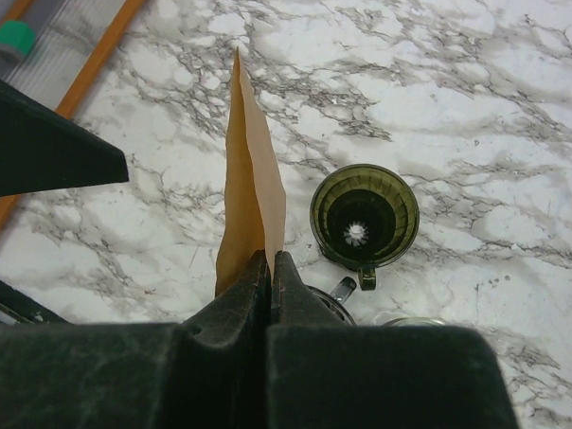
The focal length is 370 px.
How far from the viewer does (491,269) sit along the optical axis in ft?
1.368

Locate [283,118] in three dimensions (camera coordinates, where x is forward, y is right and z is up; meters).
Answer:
(0.491, -0.003, 0.127)

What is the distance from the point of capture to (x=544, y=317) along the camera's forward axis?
1.308 feet

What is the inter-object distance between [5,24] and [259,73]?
0.370 metres

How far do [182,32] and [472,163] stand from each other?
443mm

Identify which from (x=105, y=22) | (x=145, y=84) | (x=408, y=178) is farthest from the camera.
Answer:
(x=105, y=22)

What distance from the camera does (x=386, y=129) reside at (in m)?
0.473

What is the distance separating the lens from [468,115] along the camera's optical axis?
0.468 meters

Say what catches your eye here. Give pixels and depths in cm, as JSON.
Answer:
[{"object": "dripper", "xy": [365, 215], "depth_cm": 43.0}]

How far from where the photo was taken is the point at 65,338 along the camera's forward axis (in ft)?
0.107

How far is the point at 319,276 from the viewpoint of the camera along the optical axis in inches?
17.10

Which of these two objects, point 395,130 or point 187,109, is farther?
point 187,109

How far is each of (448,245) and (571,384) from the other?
7.23 inches

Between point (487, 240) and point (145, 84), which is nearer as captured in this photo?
point (487, 240)

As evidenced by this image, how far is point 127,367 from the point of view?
0.101 feet

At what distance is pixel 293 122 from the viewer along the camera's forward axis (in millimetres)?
488

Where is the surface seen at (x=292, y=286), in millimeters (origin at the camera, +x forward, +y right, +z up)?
(103, 2, -20)

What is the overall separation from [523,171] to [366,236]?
208 mm
